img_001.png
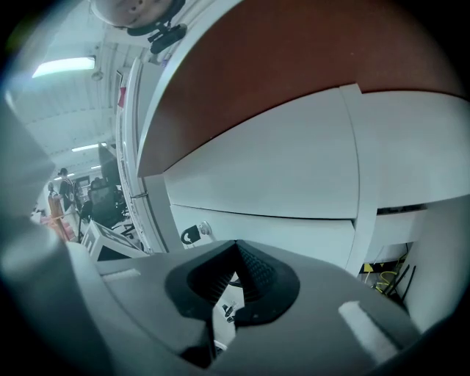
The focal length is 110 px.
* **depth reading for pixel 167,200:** 0.475 m
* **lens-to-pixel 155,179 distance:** 0.440 m
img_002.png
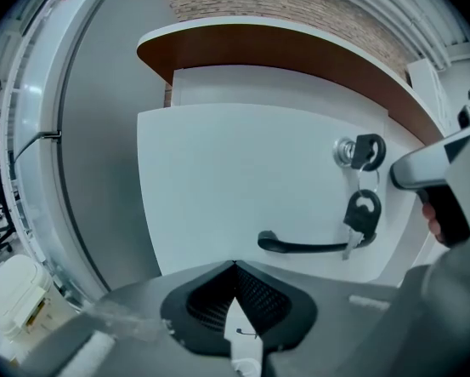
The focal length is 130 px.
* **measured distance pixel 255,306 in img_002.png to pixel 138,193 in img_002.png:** 0.520 m
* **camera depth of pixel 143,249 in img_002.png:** 0.415 m
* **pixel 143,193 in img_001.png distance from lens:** 0.393 m
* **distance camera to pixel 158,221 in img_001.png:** 0.434 m
